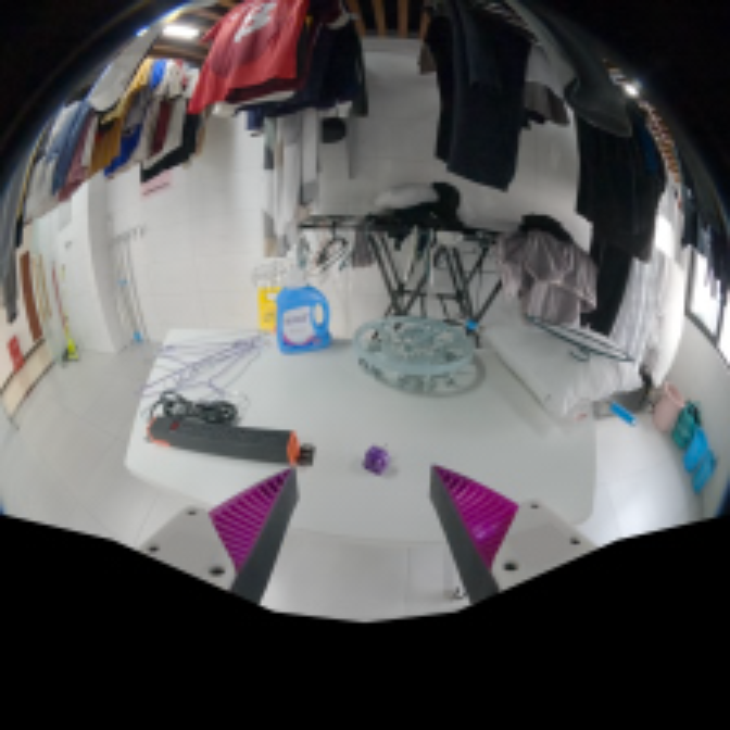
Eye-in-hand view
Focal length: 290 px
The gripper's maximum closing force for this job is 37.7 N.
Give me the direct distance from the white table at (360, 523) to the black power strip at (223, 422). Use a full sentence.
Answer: From the white table at (360, 523) to the black power strip at (223, 422) it is 0.38 m.
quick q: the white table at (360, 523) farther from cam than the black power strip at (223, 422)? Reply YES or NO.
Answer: NO
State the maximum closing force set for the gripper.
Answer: The maximum closing force is 37.7 N.
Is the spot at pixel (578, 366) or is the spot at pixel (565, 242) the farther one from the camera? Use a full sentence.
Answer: Checking the spot at pixel (578, 366) against the spot at pixel (565, 242), the farther from the camera turns out to be the spot at pixel (565, 242).
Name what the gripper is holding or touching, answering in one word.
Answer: Nothing
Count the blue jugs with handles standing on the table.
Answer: One blue jug
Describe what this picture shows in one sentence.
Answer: A gripper with two magenta-ribbed fingers faces a white table with a few household items on it, in a white-tiled room where many clothes are hanging.
